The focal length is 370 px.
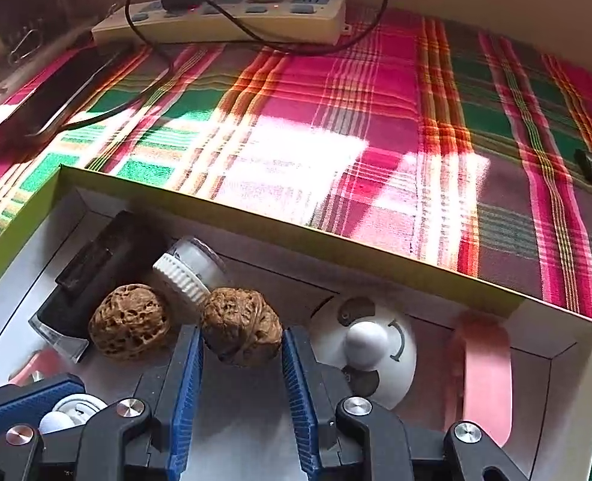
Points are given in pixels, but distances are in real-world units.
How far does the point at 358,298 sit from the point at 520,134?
0.18 meters

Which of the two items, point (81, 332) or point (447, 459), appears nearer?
point (447, 459)

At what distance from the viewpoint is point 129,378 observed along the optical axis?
0.413 feet

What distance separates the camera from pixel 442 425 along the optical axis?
0.11m

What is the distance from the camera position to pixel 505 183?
18.3cm

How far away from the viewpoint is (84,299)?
123mm

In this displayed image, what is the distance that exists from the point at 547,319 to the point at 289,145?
15.5 centimetres

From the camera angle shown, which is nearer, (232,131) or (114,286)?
(114,286)

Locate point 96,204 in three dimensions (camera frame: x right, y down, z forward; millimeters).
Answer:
(-99, -19, 166)

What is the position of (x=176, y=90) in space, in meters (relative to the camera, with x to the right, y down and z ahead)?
(-0.085, -0.110, 0.245)

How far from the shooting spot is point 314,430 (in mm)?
73

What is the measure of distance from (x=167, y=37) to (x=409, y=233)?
0.29m

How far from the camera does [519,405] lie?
0.12 metres

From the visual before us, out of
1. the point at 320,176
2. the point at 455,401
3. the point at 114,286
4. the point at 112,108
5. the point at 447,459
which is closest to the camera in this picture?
the point at 447,459

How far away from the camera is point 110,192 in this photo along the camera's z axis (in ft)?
0.50

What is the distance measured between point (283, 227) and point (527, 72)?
0.31 m

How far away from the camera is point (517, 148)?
0.20 meters
